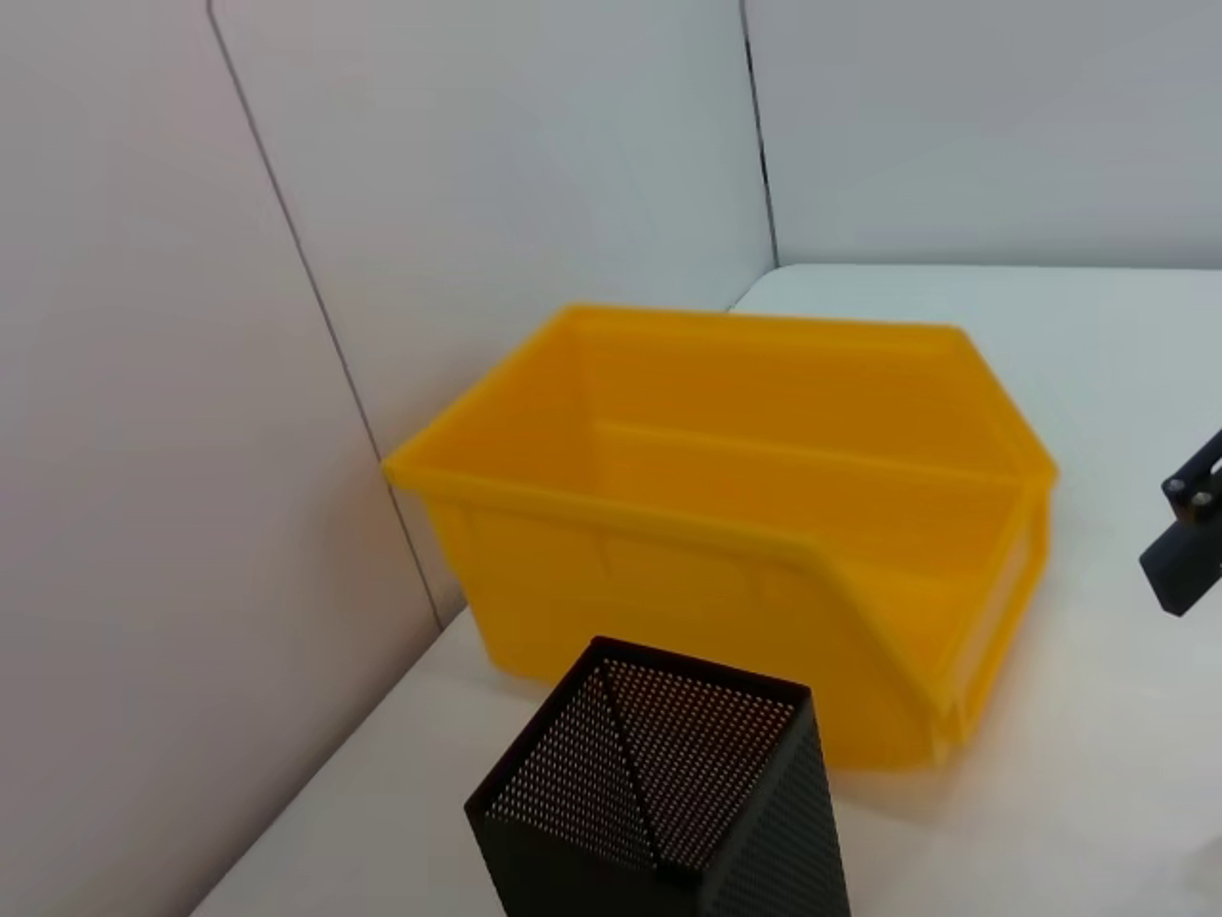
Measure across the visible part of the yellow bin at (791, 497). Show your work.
Physical size ≈ 24.0 cm
Edges: (432, 519), (1044, 555)
Apparent size = √((1044 - 432)² + (555 - 519)²) = 613 px
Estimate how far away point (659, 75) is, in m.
0.679
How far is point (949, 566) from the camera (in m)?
0.490
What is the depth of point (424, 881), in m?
0.431
